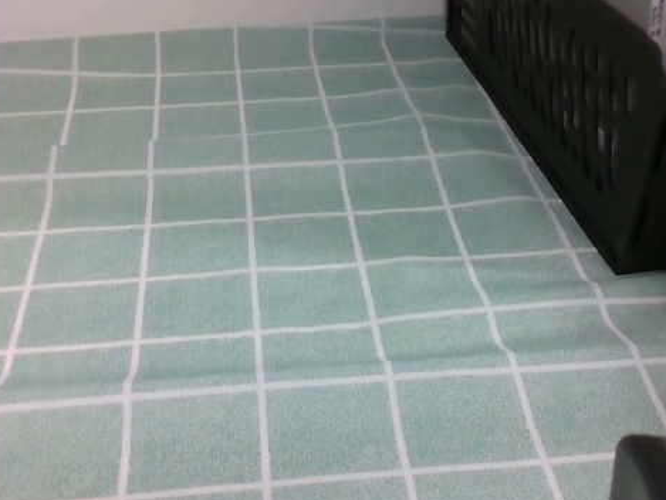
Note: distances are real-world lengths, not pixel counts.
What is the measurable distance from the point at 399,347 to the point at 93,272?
145mm

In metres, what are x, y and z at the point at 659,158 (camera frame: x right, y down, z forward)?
(0.131, -0.037, 0.347)

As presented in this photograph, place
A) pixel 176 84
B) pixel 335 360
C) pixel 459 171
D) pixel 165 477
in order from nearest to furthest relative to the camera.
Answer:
pixel 165 477 < pixel 335 360 < pixel 459 171 < pixel 176 84

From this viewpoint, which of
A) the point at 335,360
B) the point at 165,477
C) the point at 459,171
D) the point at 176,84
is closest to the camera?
the point at 165,477

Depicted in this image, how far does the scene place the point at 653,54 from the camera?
0.34 meters

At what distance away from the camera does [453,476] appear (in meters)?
0.30

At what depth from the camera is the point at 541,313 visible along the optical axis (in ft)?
1.19

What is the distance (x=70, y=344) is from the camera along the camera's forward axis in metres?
0.35

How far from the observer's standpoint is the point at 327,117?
0.50m

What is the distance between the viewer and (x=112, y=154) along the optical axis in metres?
0.47

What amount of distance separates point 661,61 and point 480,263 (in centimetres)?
11.4

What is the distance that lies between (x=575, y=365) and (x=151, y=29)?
1.226ft

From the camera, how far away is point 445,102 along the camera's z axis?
0.52 meters

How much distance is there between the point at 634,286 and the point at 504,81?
16.7 centimetres

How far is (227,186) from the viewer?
1.462 feet

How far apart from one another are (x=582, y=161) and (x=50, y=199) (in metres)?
0.26

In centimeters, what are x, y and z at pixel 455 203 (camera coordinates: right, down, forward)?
(6.1, -2.3, 43.1)

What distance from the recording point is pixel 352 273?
15.29 inches

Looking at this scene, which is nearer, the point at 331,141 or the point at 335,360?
the point at 335,360

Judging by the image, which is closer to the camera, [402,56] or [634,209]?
[634,209]

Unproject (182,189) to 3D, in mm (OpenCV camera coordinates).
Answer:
(-77, -31, 444)

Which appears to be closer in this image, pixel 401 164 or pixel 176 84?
pixel 401 164

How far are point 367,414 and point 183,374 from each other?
0.244ft
